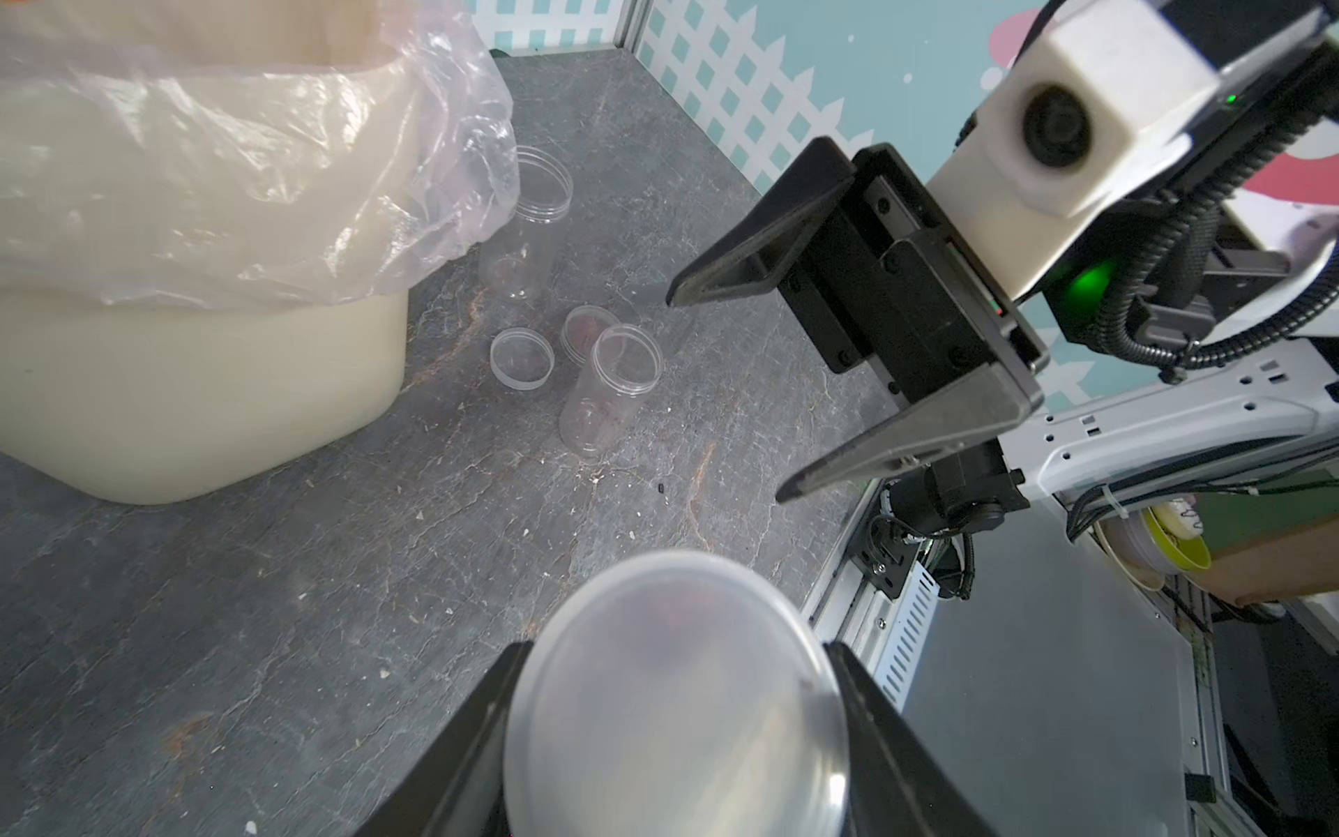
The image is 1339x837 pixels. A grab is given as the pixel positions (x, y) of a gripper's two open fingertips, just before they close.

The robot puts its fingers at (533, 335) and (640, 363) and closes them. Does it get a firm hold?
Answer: No

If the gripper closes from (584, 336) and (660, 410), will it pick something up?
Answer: Yes

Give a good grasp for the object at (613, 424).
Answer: [[575, 352], [656, 405]]

